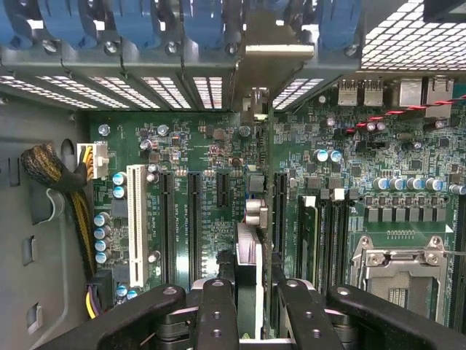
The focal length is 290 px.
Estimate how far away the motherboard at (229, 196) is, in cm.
21.8
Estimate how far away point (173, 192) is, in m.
0.208
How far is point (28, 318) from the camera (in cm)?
15.1
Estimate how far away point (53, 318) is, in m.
0.172
